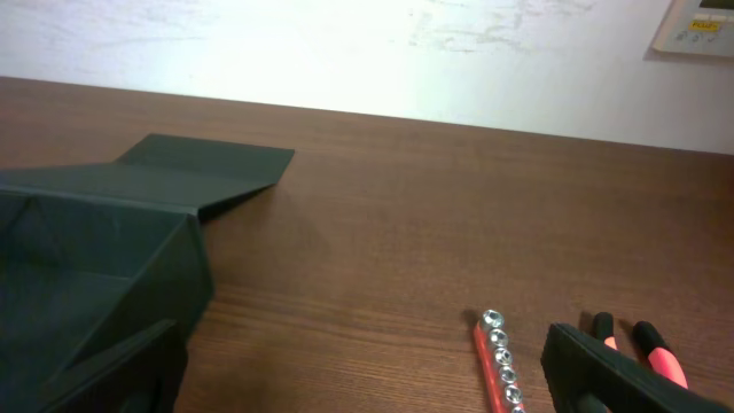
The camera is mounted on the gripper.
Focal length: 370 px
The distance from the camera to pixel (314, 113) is 60 centimetres.
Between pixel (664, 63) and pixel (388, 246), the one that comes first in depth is pixel (388, 246).
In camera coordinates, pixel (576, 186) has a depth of 47 centimetres.
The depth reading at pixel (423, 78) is 57 centimetres.
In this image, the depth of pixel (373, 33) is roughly 54 centimetres.
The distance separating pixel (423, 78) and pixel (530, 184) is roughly 23 centimetres.
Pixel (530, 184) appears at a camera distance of 47 centimetres.
